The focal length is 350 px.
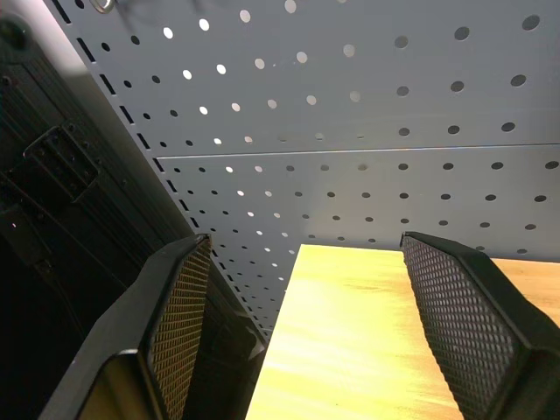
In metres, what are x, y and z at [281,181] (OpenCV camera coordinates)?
(0.001, -0.025, 0.280)

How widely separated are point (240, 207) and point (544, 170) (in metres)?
0.230

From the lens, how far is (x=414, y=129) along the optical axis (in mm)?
205

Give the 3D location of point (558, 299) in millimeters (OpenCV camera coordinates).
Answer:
(183, 58, 224)

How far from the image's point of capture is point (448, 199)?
231 mm

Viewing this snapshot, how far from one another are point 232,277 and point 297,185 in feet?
0.720

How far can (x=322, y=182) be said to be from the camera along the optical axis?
26.3 centimetres

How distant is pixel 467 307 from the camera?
71mm

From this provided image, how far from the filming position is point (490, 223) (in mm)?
233

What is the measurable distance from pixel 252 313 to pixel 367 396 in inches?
12.39

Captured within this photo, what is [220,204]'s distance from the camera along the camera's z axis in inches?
13.15

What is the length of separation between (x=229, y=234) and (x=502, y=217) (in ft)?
0.805

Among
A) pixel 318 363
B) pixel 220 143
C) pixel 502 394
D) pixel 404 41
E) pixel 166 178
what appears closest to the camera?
pixel 502 394

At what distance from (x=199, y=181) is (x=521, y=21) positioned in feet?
0.835

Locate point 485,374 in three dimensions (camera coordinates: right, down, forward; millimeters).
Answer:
(39, 31, 65)

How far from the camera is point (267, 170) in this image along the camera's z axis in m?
0.276

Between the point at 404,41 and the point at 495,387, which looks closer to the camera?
the point at 495,387

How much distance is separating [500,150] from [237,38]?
16.4 centimetres

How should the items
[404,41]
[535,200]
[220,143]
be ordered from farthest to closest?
[220,143] > [535,200] > [404,41]

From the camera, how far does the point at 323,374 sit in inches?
9.17

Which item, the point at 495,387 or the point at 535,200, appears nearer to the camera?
the point at 495,387

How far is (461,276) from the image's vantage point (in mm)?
74

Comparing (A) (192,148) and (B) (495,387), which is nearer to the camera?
(B) (495,387)
